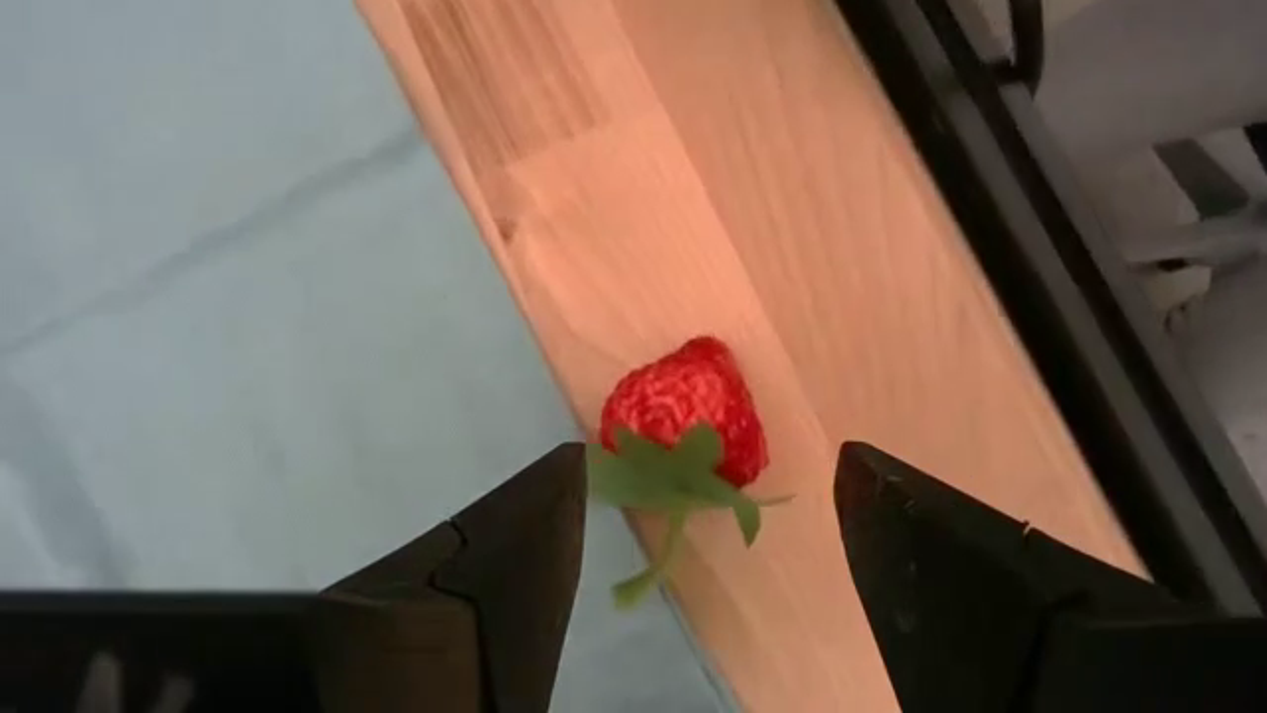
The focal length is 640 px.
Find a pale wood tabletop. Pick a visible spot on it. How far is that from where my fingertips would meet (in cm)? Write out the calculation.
Where the fingertips would meet: pixel (699, 475), depth ~ 11.0 cm
Pale wood tabletop: pixel (792, 258), depth ~ 13.9 cm
Forward = object depth - fingertip depth = 13.9 - 11.0 = 2.9 cm
Right of the fingertips ~ 2.3 cm
Down from the fingertips ~ -4.2 cm
Total distance = sqrt(forward**2 + right**2 + down**2) = sqrt(2.9**2 + 2.3**2 + (-4.2)**2) = 5.6 cm
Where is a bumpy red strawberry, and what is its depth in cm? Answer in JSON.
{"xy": [685, 418], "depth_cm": 10.7}
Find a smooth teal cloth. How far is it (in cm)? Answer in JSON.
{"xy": [218, 298], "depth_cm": 13.6}
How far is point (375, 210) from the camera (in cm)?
13.9
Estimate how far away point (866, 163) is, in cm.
14.3
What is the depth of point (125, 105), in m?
0.145
